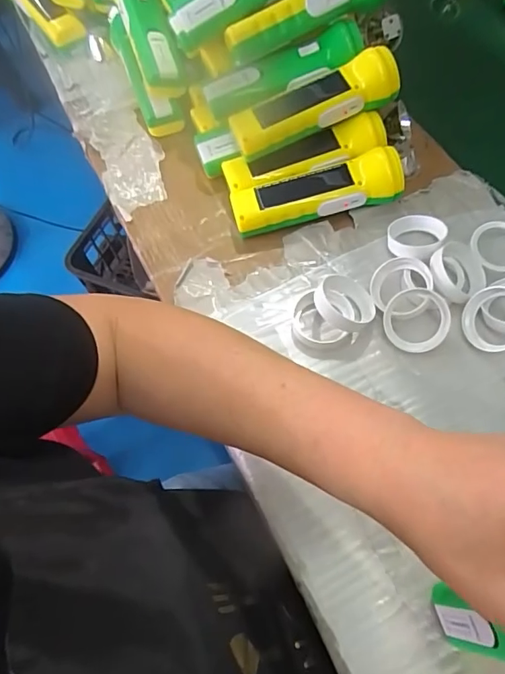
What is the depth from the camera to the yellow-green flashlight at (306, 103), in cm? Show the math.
Edge pixels: (237, 145), (397, 65)
True size across the line of sight ≈ 17.4 cm
Size in the image = √((397 − 237)² + (145 − 65)²) = 179 px
Focal length ≈ 480 px
Distance = focal length × true size ÷ size in the image = 480 × 17.4 ÷ 179 = 46.7 cm
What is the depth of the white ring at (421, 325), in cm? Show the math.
Edge pixels: (382, 321), (451, 321)
True size across the line of sight ≈ 5.8 cm
Size in the image = 451 − 382 = 69 px
Distance = focal length × true size ÷ size in the image = 480 × 5.8 ÷ 69 = 40.3 cm
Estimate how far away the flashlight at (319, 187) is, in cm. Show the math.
Edge pixels: (233, 218), (403, 168)
True size across the line of sight ≈ 17.1 cm
Size in the image = √((403 − 233)² + (218 − 168)²) = 177 px
Distance = focal length × true size ÷ size in the image = 480 × 17.1 ÷ 177 = 46.4 cm
